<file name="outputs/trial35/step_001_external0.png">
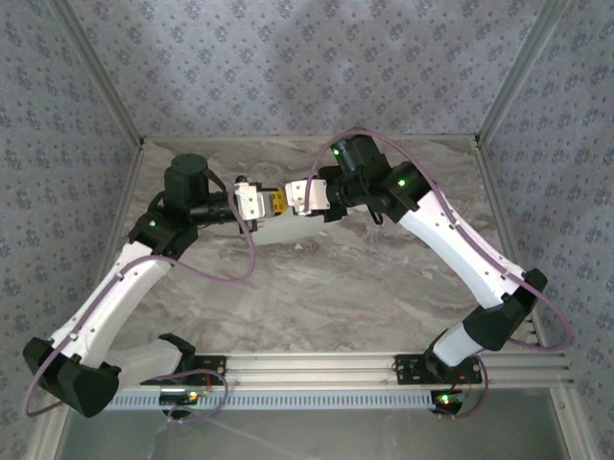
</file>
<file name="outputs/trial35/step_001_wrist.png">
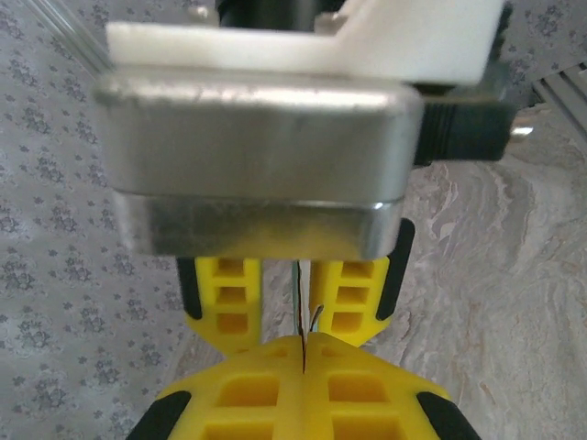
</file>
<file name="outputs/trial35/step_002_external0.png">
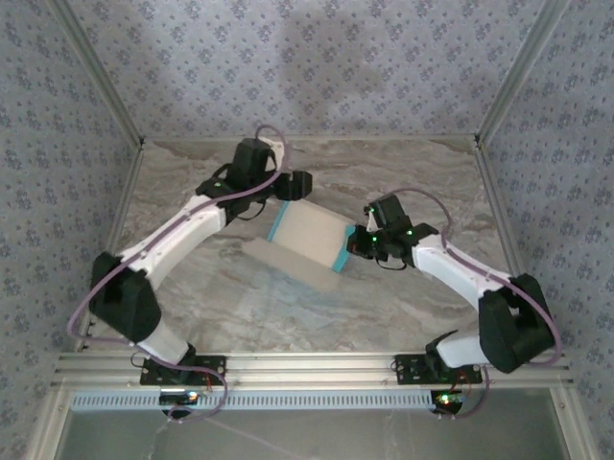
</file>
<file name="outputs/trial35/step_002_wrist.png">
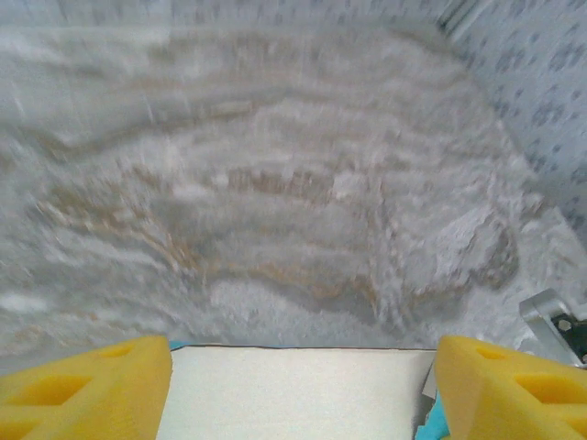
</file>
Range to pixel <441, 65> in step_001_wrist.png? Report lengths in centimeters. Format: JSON {"result_cm": 4.3}
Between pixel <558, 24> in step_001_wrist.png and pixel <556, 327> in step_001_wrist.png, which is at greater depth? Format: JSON {"result": "pixel <558, 24> in step_001_wrist.png"}
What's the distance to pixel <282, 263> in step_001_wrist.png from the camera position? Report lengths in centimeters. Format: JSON {"result_cm": 69.3}
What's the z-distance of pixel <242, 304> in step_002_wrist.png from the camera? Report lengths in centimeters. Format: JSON {"result_cm": 31.8}
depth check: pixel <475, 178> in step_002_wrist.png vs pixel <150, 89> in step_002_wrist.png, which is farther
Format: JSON {"result": "pixel <475, 178> in step_002_wrist.png"}
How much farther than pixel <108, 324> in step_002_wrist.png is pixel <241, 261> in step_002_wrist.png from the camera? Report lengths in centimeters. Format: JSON {"result_cm": 5.9}
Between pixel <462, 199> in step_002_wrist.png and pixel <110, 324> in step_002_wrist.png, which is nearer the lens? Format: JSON {"result": "pixel <110, 324> in step_002_wrist.png"}
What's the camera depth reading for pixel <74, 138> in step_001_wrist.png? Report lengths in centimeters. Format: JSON {"result_cm": 65.9}
